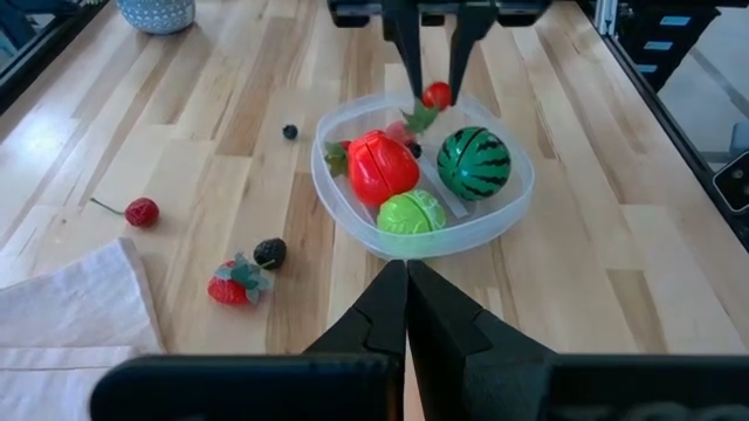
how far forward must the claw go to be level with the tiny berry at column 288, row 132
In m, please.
0.302m
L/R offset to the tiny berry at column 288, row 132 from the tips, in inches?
4.1in left
